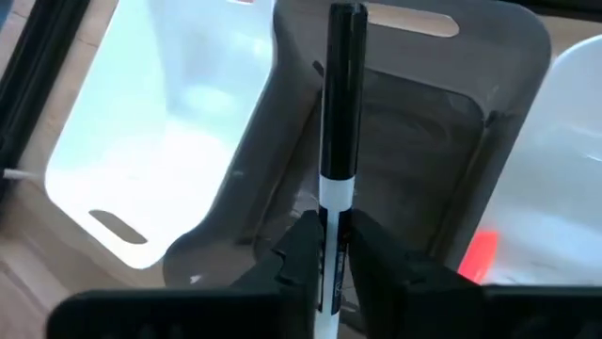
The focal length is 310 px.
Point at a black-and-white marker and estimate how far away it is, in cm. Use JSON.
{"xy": [348, 22], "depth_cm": 7.6}
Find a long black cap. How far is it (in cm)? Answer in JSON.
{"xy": [345, 52], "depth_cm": 7.8}
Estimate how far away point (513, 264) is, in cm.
17.5
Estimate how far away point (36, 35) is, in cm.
40.1
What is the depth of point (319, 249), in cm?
8.8
